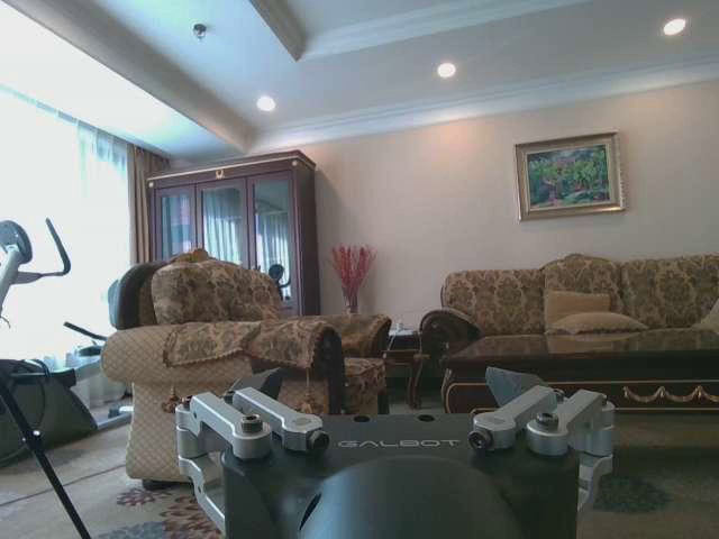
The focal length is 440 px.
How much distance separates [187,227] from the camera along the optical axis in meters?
3.960

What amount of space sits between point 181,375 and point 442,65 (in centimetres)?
288.5

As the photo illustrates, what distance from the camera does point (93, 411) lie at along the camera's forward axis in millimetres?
3387

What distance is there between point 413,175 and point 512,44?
48.82 inches

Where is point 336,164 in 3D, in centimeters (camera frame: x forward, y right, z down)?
(405.5, -22.7, -101.1)

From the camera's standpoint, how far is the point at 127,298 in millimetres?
1784

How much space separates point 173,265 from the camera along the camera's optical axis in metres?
1.818

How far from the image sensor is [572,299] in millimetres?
3133

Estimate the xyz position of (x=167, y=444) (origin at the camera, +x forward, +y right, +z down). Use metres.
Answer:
(1.703, -0.748, 0.655)

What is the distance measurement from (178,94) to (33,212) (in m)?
1.373

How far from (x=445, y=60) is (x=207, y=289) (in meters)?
2.460

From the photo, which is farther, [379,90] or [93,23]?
[379,90]

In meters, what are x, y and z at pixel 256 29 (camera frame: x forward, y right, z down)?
(2.783, -0.661, -1.552)

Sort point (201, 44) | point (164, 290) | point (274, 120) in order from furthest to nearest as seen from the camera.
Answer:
point (274, 120)
point (201, 44)
point (164, 290)

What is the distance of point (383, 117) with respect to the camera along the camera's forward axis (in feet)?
12.977

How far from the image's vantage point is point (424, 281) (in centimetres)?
377.3

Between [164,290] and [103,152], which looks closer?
[164,290]

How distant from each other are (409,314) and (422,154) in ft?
4.595

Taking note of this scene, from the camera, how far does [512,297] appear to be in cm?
329.4

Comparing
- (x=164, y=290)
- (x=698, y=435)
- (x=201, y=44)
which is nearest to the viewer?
(x=164, y=290)

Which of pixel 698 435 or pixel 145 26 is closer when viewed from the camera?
pixel 698 435

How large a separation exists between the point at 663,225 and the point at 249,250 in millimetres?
3272

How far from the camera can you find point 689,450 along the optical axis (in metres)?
1.905
